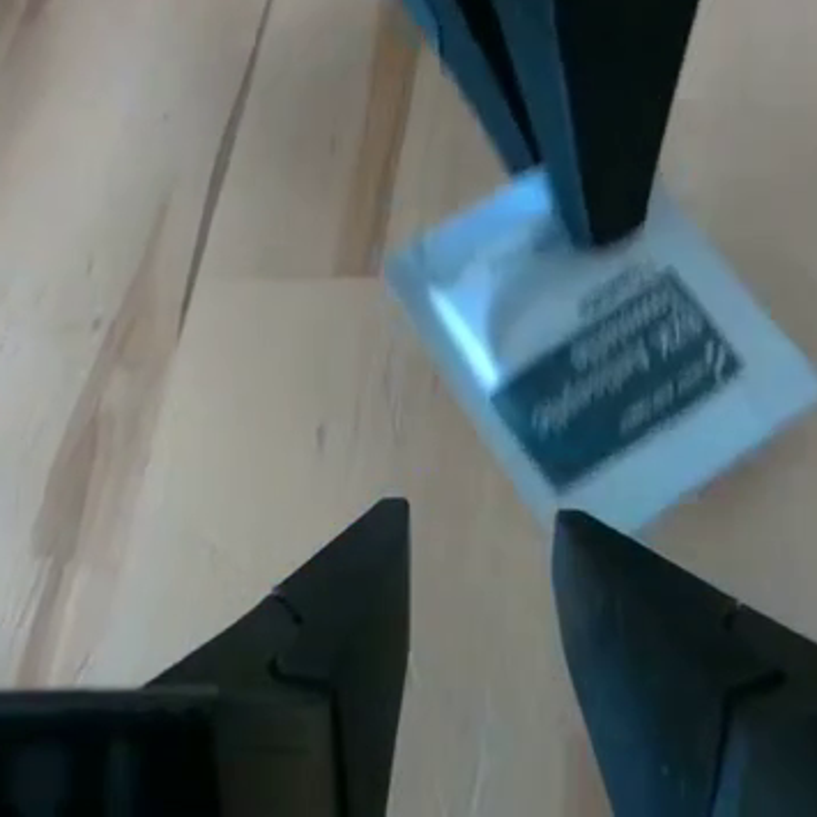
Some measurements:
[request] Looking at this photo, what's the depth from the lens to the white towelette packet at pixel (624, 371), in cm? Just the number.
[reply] 11.7
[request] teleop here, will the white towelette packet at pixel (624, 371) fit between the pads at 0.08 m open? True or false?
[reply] true
